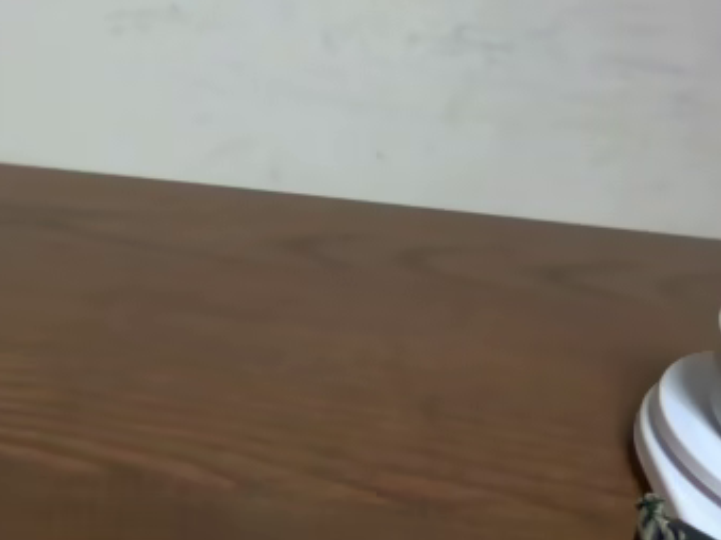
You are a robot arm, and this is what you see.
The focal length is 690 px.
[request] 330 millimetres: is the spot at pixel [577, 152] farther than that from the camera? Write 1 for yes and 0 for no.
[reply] 1
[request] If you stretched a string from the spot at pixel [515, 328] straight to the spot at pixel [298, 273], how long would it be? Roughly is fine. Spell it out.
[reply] one hundred fifty-four millimetres
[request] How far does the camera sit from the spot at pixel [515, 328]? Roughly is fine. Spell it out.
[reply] four hundred sixty-five millimetres
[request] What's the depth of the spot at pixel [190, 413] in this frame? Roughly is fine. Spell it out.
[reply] three hundred forty-eight millimetres
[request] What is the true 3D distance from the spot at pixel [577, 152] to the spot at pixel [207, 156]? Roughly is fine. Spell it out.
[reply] three hundred sixteen millimetres
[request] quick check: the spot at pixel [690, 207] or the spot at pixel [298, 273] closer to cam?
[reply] the spot at pixel [298, 273]
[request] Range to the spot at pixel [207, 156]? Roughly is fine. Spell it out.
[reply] six hundred three millimetres
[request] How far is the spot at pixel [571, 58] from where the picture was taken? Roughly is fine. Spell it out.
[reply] five hundred sixty-seven millimetres
